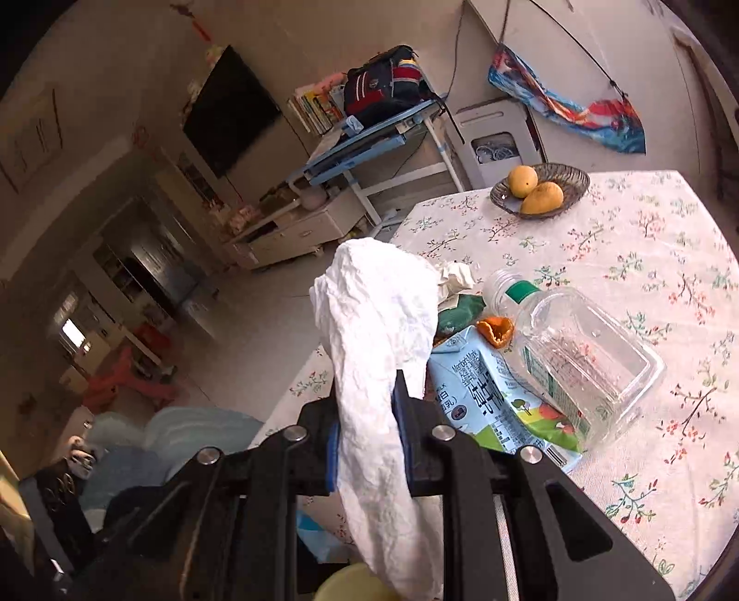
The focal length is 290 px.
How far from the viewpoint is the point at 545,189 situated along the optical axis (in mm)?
283

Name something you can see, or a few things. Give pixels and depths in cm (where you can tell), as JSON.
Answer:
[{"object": "crumpled white plastic bag", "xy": [384, 333], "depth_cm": 11.1}, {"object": "clear plastic bottle", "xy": [582, 356]}]

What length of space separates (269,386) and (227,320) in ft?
4.12

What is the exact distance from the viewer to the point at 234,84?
1.32 meters

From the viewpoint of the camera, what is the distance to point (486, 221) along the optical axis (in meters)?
0.35

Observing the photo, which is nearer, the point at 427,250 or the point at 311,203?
the point at 427,250

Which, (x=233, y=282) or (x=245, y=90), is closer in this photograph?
(x=245, y=90)

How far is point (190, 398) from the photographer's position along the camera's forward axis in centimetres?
157.9

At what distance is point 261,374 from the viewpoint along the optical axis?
1281mm

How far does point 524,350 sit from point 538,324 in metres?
0.02

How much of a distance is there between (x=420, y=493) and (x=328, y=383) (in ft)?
0.78

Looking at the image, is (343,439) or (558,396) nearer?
(343,439)

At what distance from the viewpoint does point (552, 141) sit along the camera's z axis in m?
0.80

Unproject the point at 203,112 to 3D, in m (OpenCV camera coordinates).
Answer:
(-1.357, -1.622, 1.610)

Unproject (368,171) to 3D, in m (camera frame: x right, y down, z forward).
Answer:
(-0.003, -0.826, 1.550)

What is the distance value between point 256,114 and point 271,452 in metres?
2.14

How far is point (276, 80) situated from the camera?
126.3 centimetres

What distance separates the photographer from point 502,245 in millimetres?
304
